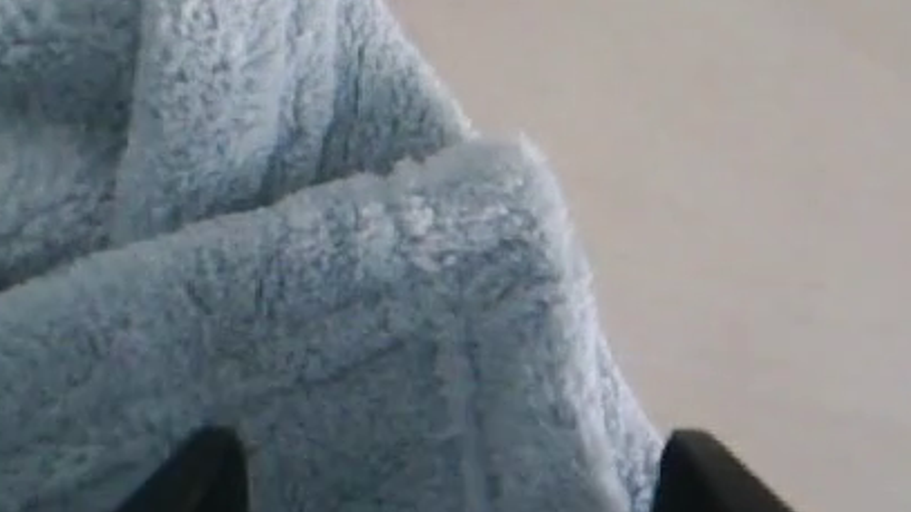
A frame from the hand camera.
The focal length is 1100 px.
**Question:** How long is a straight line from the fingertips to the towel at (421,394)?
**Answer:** 0.018 metres

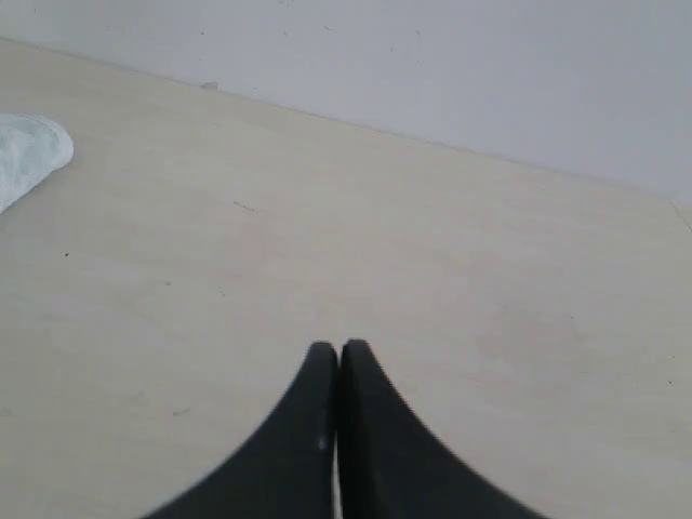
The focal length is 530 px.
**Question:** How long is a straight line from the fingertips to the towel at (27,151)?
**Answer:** 0.408 metres

